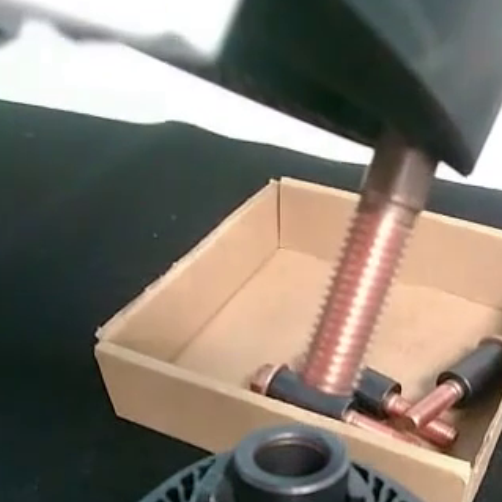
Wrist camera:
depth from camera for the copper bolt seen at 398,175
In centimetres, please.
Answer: about 11.5 cm
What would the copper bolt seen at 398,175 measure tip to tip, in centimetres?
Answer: about 4.4 cm
